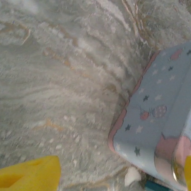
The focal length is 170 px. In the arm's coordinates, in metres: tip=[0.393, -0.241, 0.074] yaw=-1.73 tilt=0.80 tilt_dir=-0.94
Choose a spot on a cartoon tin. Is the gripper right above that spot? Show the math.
Cartoon tin: at (181, 106)
Spot straight below the gripper: (82, 149)
Error right in the image: about 0.039 m
Error up in the image: about 0.034 m
Image right, in the arm's axes = (cos(yaw), sin(yaw)) = (cos(-1.73), sin(-1.73)) = (-0.159, -0.987)
Image up, in the arm's axes = (-sin(yaw), cos(yaw)) = (0.987, -0.159)
Move = error right * image right + error up * image up = 0.039 * (-0.159, -0.987) + 0.034 * (0.987, -0.159) = (0.027, -0.044) m
Target = tip + move = (0.393, -0.241) + (0.027, -0.044) = (0.420, -0.285) m
Distance to move = sqrt(0.027^2 + (-0.044)^2) = 0.052 m
Lined up (within 0.02 m)? 0.052 >= 0.02, so no
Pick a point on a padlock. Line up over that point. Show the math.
Padlock: at (160, 189)
Spot straight below the gripper: (82, 149)
Error right in the image: about 0.075 m
Error up in the image: about -0.046 m
Image right, in the arm's axes = (cos(yaw), sin(yaw)) = (cos(-1.73), sin(-1.73)) = (-0.159, -0.987)
Image up, in the arm's axes = (-sin(yaw), cos(yaw)) = (0.987, -0.159)
Move = error right * image right + error up * image up = 0.075 * (-0.159, -0.987) + (-0.046) * (0.987, -0.159) = (-0.057, -0.067) m
Target = tip + move = (0.393, -0.241) + (-0.057, -0.067) = (0.336, -0.308) m
Distance to move = sqrt((-0.057)^2 + (-0.067)^2) = 0.088 m
Lined up to begin with (within 0.02 m)? 0.088 >= 0.02, so no
